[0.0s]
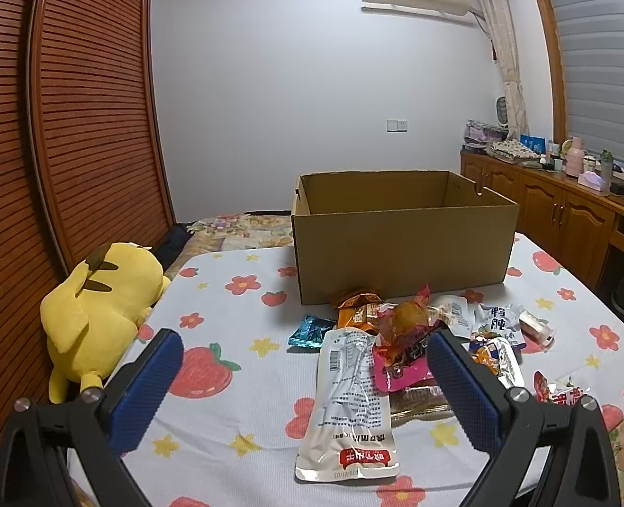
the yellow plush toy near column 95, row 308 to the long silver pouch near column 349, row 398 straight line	0.585 m
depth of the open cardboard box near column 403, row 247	0.330 m
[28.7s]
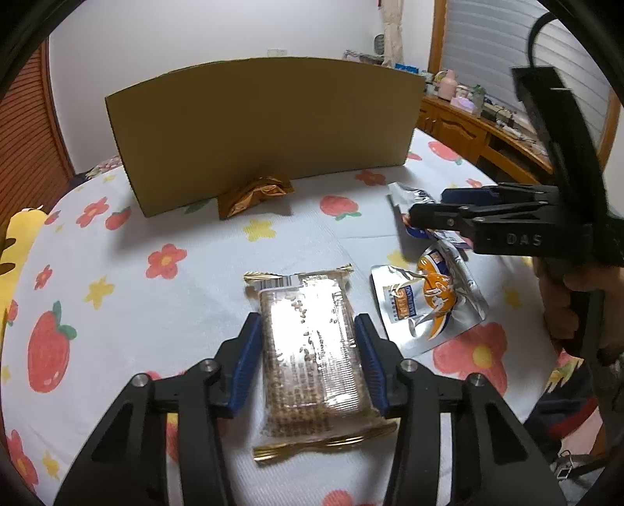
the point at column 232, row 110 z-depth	0.150 m
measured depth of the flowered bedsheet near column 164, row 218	0.183 m
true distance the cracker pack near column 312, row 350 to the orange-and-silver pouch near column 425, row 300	0.077 m
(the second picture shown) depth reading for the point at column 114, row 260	0.149 m
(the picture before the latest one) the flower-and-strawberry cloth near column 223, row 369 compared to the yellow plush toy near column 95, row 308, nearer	The flower-and-strawberry cloth
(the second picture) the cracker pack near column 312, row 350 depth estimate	0.100 m
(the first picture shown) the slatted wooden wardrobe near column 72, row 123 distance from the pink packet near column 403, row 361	0.932 m
